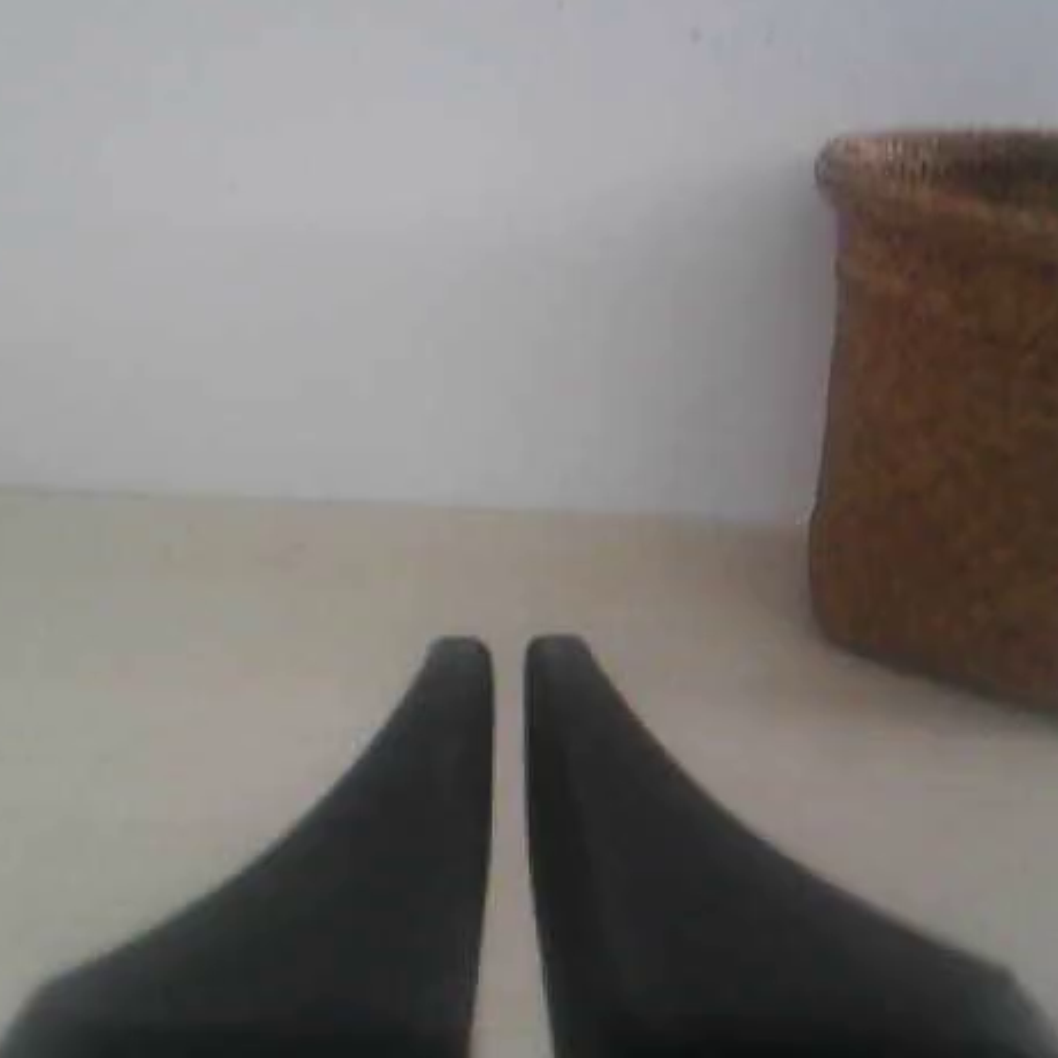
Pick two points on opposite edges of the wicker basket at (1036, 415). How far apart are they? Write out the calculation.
Real size ≈ 29.4 cm
Edge pixels: (1027, 710), (1038, 133)
Size in the image = √((1038 - 1027)² + (710 - 133)²) = 577 px
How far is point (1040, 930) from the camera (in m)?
0.400
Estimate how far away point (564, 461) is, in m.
0.680
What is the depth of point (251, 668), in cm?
52.3
